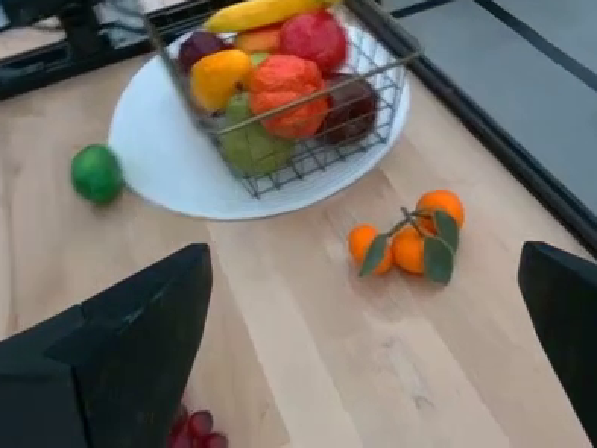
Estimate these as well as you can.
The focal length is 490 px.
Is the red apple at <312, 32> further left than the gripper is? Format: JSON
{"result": true}

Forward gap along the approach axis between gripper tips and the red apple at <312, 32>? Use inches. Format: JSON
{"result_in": 17.5}

